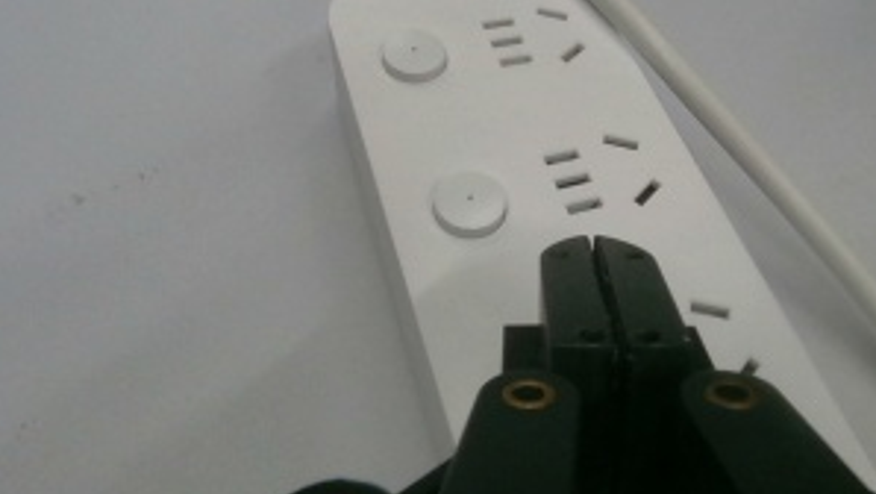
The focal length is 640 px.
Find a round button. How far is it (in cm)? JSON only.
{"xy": [468, 195], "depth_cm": 12.6}
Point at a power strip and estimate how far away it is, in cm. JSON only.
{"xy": [524, 154], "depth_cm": 13.5}
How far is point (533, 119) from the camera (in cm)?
14.0
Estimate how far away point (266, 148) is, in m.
0.164
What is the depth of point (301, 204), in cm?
15.7
